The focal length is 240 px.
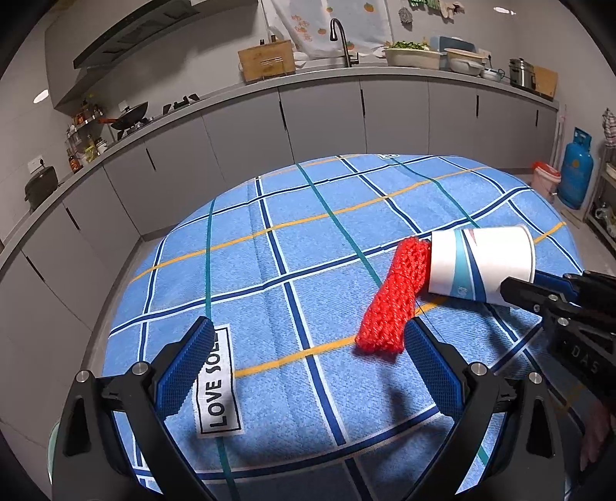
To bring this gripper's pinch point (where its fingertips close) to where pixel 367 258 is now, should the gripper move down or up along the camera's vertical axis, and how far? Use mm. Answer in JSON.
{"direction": "up", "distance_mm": 29}

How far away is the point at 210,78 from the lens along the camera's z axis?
1275mm

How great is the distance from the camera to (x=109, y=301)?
106.9 centimetres

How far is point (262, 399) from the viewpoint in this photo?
143 mm

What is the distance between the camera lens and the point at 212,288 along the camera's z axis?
22.6cm

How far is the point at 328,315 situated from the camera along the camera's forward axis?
0.19 meters

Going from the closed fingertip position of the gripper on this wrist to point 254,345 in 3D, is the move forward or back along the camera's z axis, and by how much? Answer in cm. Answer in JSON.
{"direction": "forward", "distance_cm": 4.7}

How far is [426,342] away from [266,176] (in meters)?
0.38

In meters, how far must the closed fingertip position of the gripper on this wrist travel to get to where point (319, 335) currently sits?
0.06

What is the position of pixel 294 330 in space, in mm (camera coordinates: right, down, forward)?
(-11, 61, 183)

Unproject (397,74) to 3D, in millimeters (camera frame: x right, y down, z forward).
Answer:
(480, -966, 951)

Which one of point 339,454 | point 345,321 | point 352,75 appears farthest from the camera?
point 352,75

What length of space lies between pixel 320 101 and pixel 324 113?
0.07 m

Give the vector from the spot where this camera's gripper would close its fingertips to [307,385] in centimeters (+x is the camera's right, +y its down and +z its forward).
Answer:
(0.0, 5.7, 1.7)

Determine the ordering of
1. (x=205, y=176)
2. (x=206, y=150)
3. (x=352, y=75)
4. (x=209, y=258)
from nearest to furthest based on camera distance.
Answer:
(x=209, y=258) < (x=352, y=75) < (x=206, y=150) < (x=205, y=176)

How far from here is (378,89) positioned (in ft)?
3.34

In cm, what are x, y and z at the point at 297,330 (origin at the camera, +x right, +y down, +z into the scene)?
(-0.9, 6.1, 18.2)

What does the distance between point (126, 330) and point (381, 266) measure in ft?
0.92

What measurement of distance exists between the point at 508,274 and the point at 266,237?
245 millimetres

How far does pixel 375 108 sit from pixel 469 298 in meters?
1.27

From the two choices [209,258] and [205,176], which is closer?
[209,258]

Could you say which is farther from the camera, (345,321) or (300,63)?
(300,63)

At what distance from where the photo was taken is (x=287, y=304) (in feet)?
0.66

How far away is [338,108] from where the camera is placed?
1.09 metres

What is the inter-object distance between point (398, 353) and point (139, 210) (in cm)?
177.0

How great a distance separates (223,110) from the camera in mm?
1026

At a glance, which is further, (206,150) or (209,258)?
(206,150)
